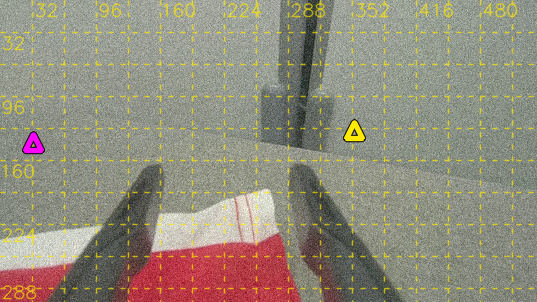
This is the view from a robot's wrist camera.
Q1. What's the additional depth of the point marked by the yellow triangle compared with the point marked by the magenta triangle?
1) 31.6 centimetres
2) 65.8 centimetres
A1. 1)

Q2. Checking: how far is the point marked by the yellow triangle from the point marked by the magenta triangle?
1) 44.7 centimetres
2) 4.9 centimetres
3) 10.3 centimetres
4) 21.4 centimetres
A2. 1)

